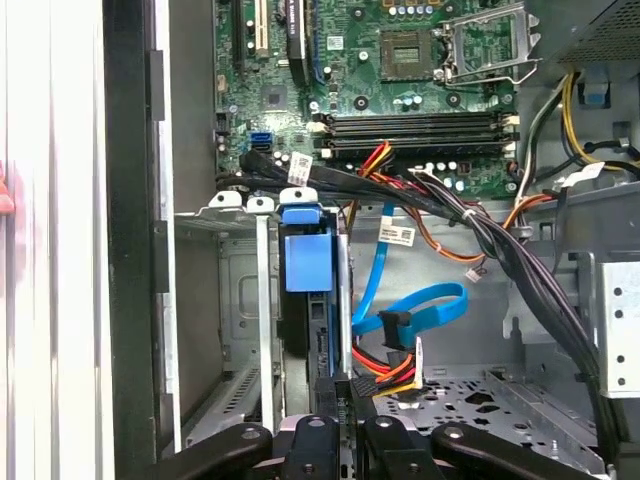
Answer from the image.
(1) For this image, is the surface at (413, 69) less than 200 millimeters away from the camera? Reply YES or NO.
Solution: NO.
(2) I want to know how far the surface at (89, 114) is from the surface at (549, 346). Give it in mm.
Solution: It comes to 424 millimeters.
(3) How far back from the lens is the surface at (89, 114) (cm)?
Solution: I'd estimate 35.1 centimeters.
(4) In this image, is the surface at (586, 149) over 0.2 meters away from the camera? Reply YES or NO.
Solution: YES.
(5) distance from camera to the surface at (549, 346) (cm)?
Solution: Around 28.9 centimeters.
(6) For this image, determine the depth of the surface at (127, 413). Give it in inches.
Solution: The camera is 6.6 inches from the surface at (127, 413).
